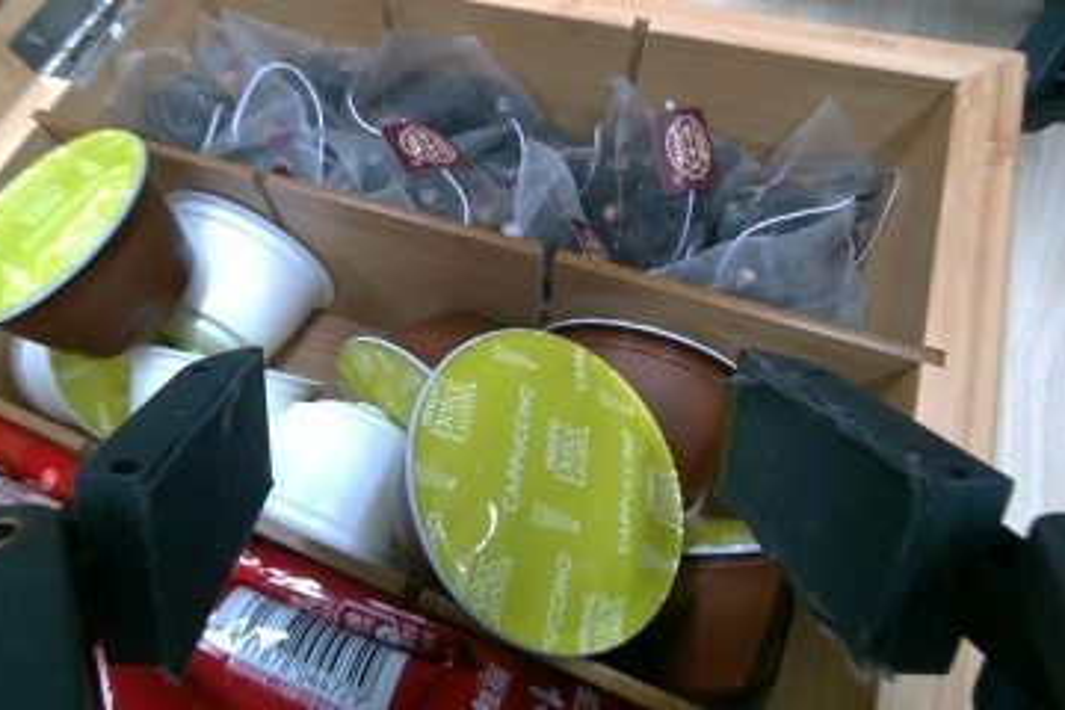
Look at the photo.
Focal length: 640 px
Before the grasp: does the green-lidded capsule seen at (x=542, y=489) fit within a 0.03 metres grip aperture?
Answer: nope
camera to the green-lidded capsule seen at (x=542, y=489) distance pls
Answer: Approximately 91 millimetres.
